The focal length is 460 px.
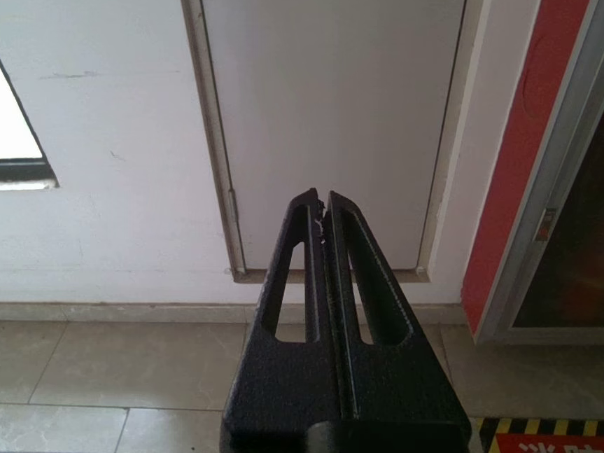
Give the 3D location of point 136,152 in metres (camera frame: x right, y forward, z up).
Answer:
(-0.386, 1.042, 0.174)

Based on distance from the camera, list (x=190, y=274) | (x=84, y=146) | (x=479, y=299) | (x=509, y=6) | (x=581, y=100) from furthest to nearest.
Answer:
1. (x=190, y=274)
2. (x=479, y=299)
3. (x=84, y=146)
4. (x=509, y=6)
5. (x=581, y=100)

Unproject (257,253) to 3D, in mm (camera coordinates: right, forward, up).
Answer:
(-127, 1294, -74)

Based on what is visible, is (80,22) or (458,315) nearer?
(80,22)

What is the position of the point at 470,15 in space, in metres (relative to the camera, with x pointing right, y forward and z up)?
(0.318, 0.870, 0.400)

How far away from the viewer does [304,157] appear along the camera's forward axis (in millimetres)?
1079

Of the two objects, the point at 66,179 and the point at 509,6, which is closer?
the point at 509,6

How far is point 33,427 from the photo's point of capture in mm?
1204

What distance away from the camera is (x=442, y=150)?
41.82 inches

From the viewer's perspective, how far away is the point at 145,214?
1168 millimetres

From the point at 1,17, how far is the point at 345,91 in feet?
2.287

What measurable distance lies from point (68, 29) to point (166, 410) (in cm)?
96.6

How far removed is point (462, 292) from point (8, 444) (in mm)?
1293

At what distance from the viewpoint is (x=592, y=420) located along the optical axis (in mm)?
1168

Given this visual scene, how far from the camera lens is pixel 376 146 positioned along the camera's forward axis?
105.9 cm

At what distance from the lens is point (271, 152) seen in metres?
1.072

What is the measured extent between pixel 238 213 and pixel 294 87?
0.380m

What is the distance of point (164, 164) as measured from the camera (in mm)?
1064

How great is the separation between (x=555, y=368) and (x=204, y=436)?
0.961 metres

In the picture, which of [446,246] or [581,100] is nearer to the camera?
[581,100]

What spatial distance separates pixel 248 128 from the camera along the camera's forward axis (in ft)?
3.380

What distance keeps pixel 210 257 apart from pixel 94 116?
0.477m

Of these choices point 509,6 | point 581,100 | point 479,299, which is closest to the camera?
point 581,100
